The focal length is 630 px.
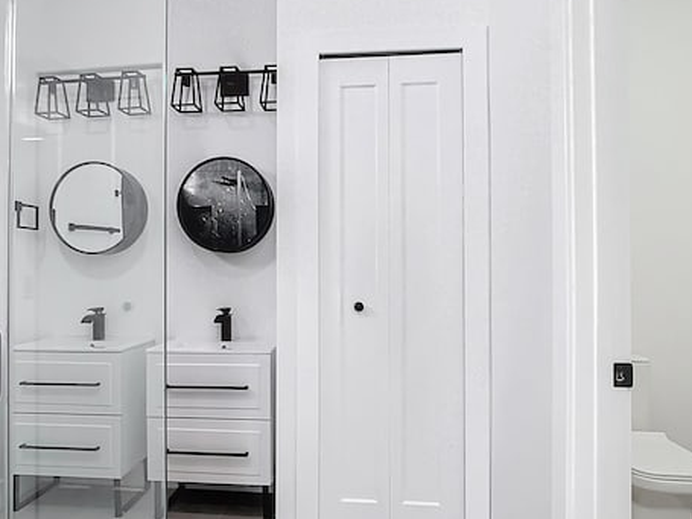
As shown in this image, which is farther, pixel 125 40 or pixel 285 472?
pixel 285 472

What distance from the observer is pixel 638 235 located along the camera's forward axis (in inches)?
116

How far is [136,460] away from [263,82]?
2086 mm

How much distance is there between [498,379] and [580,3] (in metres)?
1.26

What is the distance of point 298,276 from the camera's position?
7.87 feet

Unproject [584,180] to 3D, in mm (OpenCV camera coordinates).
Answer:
(550, -182, 1482)

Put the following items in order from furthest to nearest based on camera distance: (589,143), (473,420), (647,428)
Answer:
1. (647,428)
2. (473,420)
3. (589,143)

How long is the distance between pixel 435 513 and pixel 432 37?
1802 mm

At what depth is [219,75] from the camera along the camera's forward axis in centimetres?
313

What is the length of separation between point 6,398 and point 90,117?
77 centimetres

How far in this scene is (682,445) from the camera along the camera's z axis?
9.58 feet

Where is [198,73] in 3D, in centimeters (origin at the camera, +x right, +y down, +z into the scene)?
(-76, -96, 321)

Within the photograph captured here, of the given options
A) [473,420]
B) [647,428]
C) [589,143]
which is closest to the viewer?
[589,143]

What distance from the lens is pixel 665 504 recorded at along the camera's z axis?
7.67ft

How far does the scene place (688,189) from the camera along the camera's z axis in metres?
2.94

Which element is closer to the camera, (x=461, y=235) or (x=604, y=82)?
(x=604, y=82)

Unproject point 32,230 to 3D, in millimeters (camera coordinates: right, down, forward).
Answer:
(-820, -76, 1600)

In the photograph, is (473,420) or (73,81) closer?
(73,81)

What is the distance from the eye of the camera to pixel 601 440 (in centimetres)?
145

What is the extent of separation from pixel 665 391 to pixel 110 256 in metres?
2.54

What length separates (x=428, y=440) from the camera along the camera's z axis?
239 cm

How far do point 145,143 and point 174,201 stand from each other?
1.59 metres

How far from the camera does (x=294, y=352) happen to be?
7.82ft
